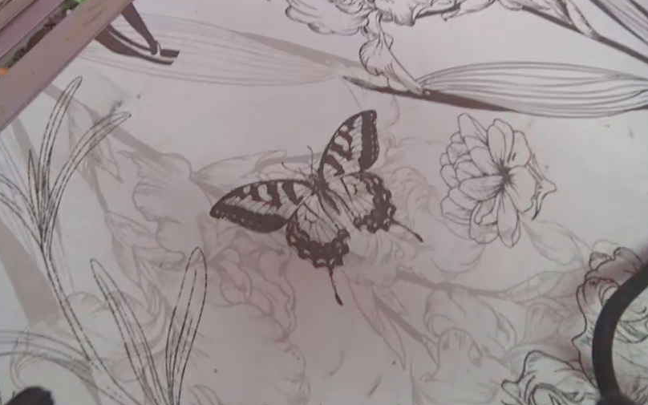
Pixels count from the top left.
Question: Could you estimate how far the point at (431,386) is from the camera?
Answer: Roughly 0.222 m.

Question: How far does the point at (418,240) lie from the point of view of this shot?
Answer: 0.243 m, roughly.

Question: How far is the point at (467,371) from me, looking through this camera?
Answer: 0.225 m.

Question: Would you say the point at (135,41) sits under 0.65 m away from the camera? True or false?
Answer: True.

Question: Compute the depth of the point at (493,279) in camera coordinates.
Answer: Somewhere near 0.240 m.

